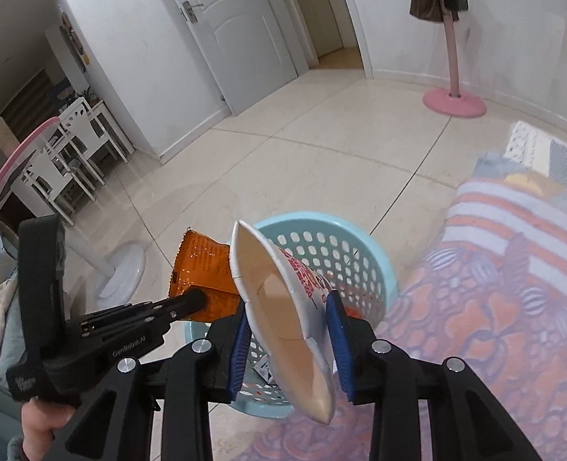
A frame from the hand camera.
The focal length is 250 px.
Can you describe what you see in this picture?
A black gripper holds a squashed paper cup above a light teal basket with holes on a tiled floor, with an orange wrapper nearby, a floral cloth on the right, and a door and white chairs in the background.
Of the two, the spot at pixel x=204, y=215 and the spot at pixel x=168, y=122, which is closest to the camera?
the spot at pixel x=204, y=215
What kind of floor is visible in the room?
The floor is covered with large, pale, shiny tiles.
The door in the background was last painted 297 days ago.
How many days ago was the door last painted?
297 days ago
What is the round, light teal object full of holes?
It is a plastic basket.
